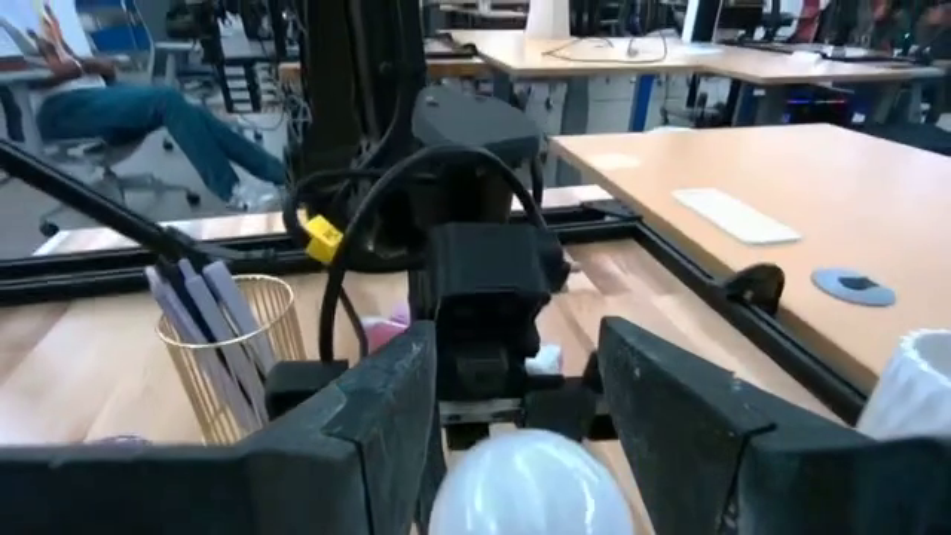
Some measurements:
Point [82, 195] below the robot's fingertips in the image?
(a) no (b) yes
(a) no
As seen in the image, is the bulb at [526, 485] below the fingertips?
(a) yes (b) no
(a) yes
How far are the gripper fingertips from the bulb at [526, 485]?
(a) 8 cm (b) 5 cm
(b) 5 cm
